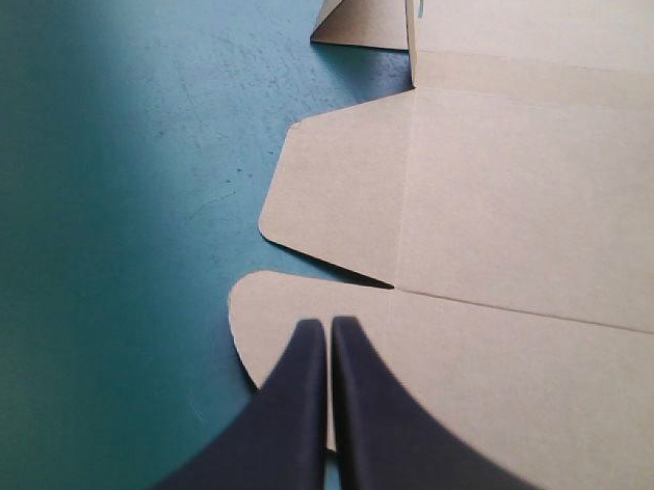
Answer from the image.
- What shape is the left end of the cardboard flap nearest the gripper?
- It is rounded at its upper left corner.
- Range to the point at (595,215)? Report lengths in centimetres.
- 35.6 centimeters.
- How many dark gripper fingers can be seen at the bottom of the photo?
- Two
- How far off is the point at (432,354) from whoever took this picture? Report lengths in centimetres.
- 29.4 centimeters.
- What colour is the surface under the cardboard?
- Dark teal
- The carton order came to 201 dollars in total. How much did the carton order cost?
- 201 dollars
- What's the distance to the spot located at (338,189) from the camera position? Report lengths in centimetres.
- 37.3 centimeters.
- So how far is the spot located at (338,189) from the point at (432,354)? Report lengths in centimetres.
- 13.9 centimeters.
